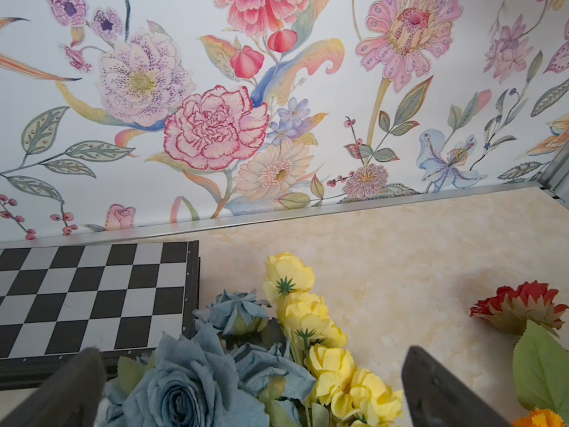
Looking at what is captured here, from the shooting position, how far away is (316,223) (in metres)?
0.550

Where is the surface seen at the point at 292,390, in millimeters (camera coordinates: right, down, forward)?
(5, 140, 273)

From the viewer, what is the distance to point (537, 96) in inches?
23.14

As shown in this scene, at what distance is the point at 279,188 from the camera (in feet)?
1.806

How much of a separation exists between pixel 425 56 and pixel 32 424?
54.5 cm

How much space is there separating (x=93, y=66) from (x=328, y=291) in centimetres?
41.4

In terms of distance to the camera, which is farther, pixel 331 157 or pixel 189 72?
pixel 331 157

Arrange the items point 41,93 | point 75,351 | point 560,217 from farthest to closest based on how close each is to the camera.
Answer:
point 560,217, point 41,93, point 75,351

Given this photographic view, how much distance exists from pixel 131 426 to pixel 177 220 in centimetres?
34.5

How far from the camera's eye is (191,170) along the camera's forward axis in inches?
18.60

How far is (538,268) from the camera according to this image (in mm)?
543

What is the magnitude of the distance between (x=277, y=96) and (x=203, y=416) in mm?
366

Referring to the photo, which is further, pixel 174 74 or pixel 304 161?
pixel 304 161

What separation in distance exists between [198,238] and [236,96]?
0.218 m

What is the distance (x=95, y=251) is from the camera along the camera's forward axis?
0.405 m

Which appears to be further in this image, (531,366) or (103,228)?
(103,228)

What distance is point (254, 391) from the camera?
10.06 inches

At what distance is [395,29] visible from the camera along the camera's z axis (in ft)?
1.390

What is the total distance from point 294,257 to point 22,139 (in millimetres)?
383

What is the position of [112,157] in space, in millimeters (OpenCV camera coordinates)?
(-252, -77, 420)

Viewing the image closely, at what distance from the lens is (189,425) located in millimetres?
215

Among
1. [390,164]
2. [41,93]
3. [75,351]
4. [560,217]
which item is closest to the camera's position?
[75,351]

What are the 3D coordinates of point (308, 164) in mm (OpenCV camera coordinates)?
(39, -81, 531)
